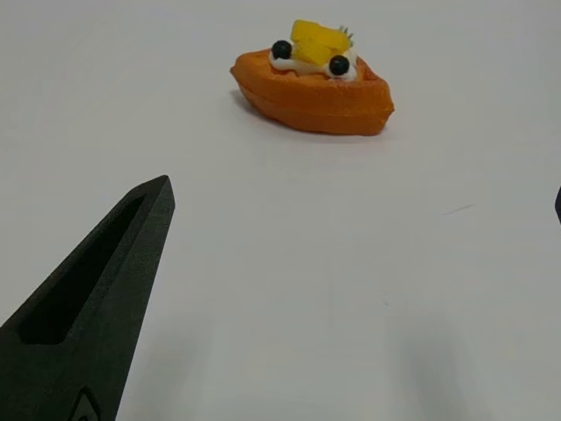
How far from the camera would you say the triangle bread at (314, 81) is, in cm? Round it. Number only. 29
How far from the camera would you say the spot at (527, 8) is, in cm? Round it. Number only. 48
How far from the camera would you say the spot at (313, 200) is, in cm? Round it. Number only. 27
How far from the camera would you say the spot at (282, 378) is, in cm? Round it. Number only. 18
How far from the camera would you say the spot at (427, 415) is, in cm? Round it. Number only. 17
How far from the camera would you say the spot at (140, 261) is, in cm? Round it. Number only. 11
